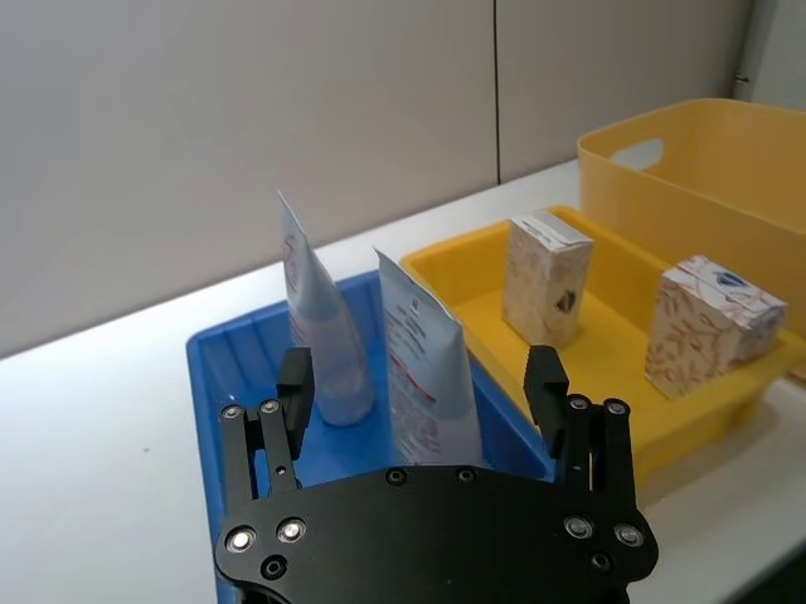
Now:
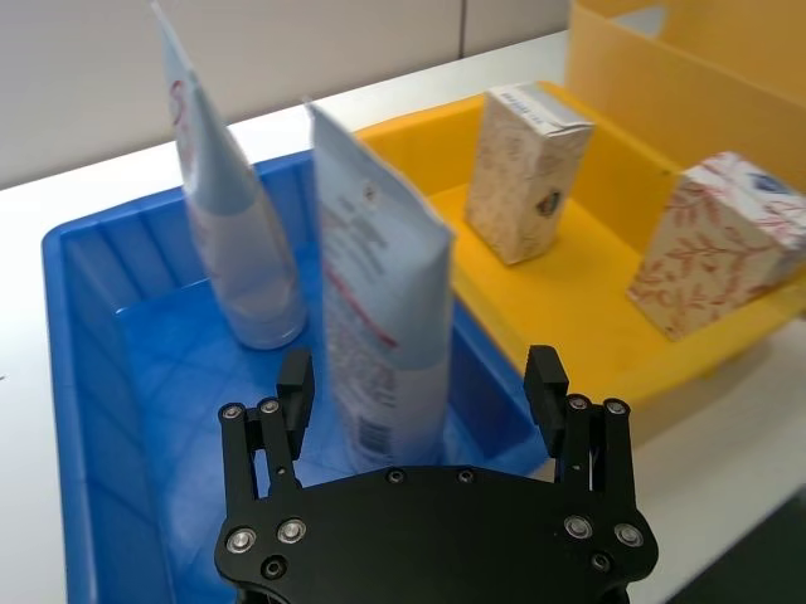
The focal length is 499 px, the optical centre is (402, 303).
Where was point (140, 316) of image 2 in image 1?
[247, 401]
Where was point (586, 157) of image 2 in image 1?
[600, 263]
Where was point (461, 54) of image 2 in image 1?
[499, 181]
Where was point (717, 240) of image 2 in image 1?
[696, 325]
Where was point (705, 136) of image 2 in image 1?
[693, 242]
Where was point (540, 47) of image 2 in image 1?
[568, 170]
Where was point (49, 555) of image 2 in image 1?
[185, 579]
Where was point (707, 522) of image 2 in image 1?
[719, 567]
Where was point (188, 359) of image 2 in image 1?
hidden
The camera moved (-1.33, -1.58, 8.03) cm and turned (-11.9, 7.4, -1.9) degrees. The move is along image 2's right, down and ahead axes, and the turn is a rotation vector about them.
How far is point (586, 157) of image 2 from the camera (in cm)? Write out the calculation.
Same point in image 1: (600, 263)
Lens distortion: small
Without the rotation = (600, 263) rotated by (11.9, -7.4, 1.9) degrees = (537, 165)
Shift in x = 537 - 586 = -49 px
Pixels from centre = 537 - 402 = 135 px
Depth = (focal length * move right - pixels from centre * move ahead) / shift = (499 * (-1.33) - 135 * 8.03) / (-49) = (-663.67 - 1084.05) / (-49) = -1747.72 / (-49) = 35.7 cm
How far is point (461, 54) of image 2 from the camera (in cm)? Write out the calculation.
Same point in image 1: (499, 181)
Lens distortion: small
Without the rotation = (499, 181) rotated by (11.9, -7.4, 1.9) degrees = (444, 69)
Shift in x = 444 - 461 = -17 px
Pixels from centre = 444 - 402 = 42 px
Depth = (focal length * move right - pixels from centre * move ahead) / shift = (499 * (-1.33) - 42 * 8.03) / (-17) = (-663.67 - 337.26) / (-17) = -1000.93 / (-17) = 58.9 cm
